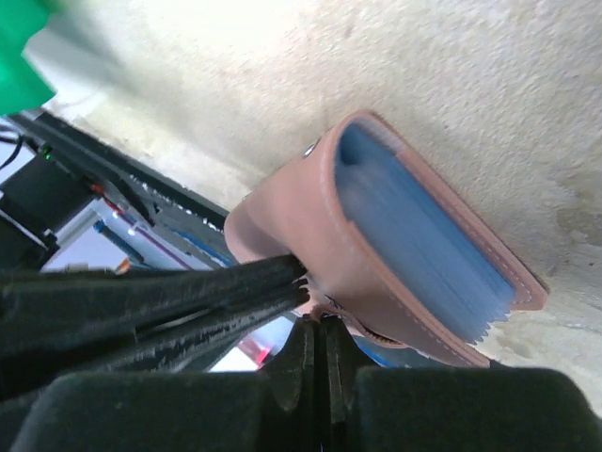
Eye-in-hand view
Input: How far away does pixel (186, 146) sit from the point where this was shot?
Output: 19.8 centimeters
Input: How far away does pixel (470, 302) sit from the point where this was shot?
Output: 10.5 centimeters
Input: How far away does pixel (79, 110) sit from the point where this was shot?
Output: 28.1 centimeters
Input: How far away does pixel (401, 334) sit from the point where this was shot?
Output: 11.4 centimeters
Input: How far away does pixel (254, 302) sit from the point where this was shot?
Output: 12.5 centimeters
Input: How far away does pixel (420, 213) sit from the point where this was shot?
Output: 10.0 centimeters
